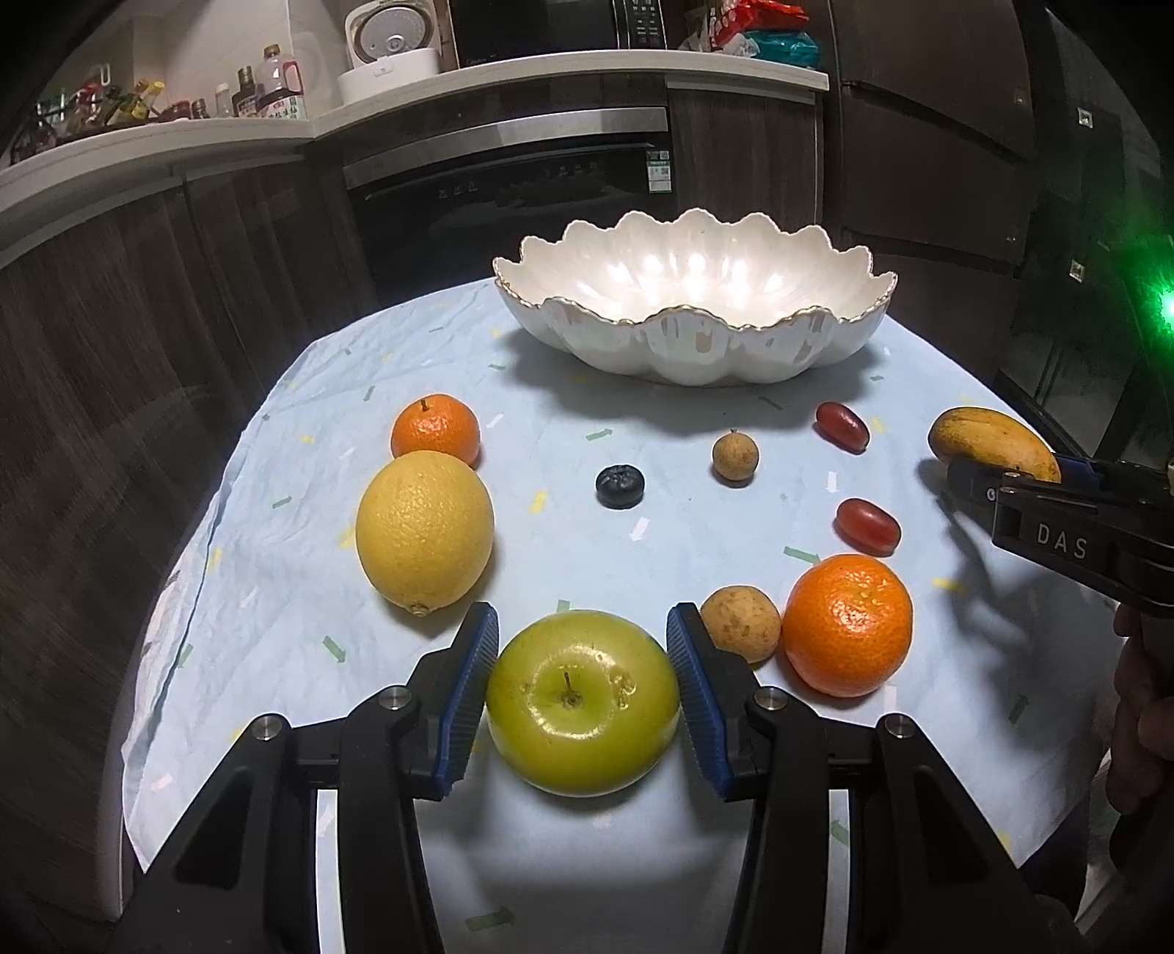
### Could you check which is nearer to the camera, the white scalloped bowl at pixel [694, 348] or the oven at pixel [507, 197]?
the white scalloped bowl

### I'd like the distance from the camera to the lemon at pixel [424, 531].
0.14 m

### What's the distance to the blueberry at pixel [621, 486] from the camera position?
0.19 m

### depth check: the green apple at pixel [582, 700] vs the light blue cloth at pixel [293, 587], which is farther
the light blue cloth

